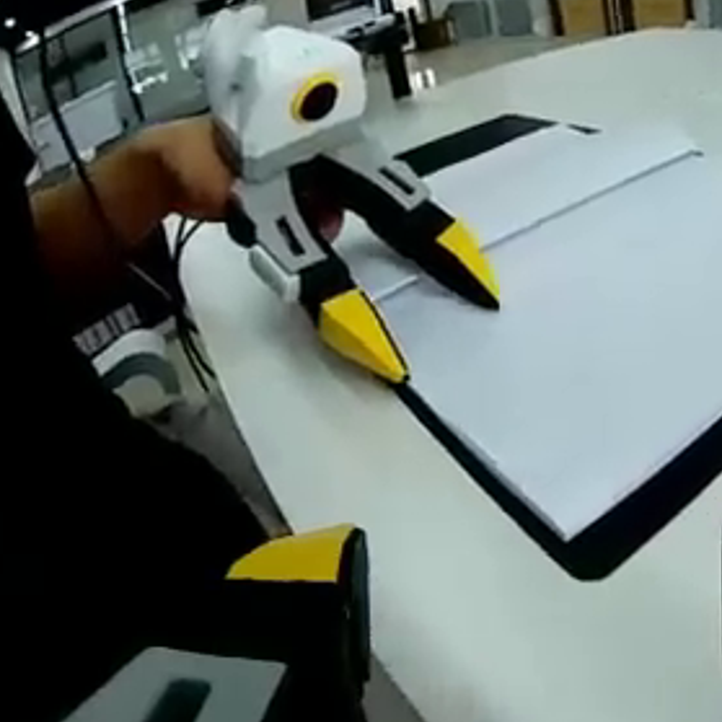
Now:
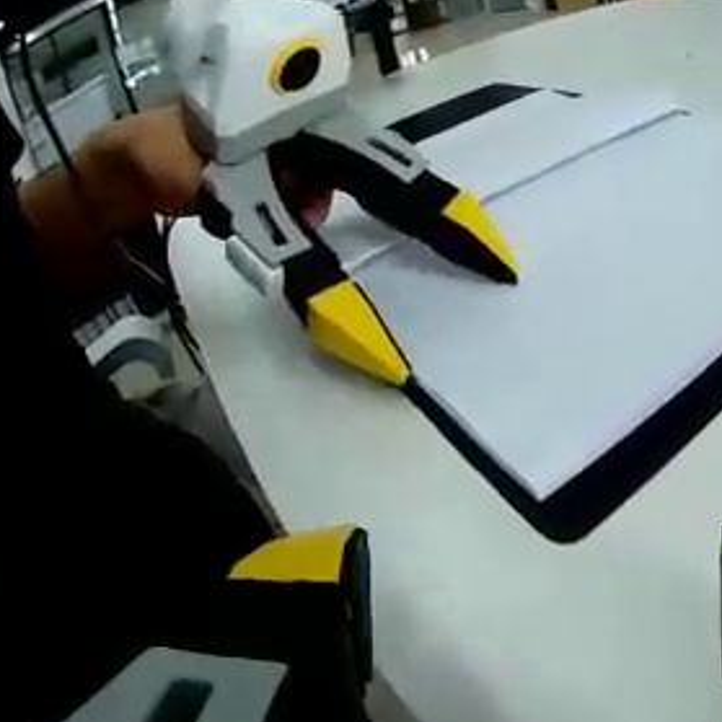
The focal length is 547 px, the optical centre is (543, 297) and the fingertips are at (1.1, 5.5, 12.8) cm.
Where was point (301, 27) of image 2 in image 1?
[321, 62]
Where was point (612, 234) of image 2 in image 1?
[627, 277]
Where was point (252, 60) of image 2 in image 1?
[276, 90]
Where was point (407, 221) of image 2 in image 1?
[408, 246]
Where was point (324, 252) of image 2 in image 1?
[337, 263]
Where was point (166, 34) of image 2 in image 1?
[201, 60]
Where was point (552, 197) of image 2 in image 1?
[567, 239]
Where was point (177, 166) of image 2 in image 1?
[209, 177]
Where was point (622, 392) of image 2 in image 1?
[643, 434]
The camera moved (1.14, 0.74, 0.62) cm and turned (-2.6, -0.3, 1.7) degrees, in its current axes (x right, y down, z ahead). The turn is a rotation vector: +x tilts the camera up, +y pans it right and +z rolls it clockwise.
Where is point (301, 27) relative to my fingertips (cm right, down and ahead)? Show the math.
Match in image 1: (321, 62)
Lens distortion: too large to triangulate
Depth by eye ≈ 18.9 cm
Right of the camera ≈ -9.9 cm
Down from the camera ≈ -11.1 cm
Offset = (right, down, depth) - fingertips = (-9.9, -11.1, 18.9) - (1.1, 5.5, 12.8) = (-11.0, -16.6, 6.1) cm
If I closed now, would that point be between the fingertips? no
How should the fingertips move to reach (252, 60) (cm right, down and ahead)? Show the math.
Match in image 1: (276, 90)
Lens distortion: too large to triangulate
Depth by eye ≈ 18.5 cm
Right of the camera ≈ -11.9 cm
Down from the camera ≈ -9.7 cm
Offset = (right, down, depth) - fingertips = (-11.9, -9.7, 18.5) - (1.1, 5.5, 12.8) = (-13.0, -15.2, 5.7) cm
If I closed now, would that point be between the fingertips? no
